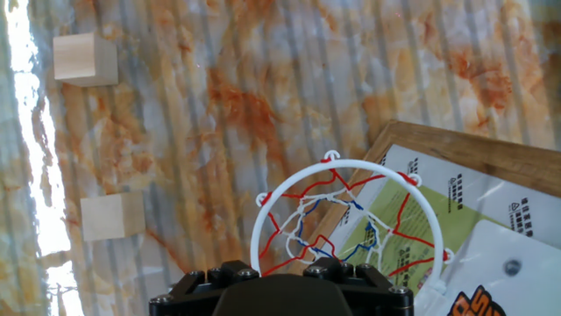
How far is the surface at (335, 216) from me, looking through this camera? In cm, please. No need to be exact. 54 centimetres
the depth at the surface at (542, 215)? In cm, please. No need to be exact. 27 centimetres
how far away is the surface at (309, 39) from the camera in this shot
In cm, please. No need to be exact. 56 centimetres
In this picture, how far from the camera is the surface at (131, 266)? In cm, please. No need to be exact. 60 centimetres
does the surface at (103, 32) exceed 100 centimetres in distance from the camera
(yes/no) No
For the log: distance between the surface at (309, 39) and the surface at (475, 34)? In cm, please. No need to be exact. 22 centimetres
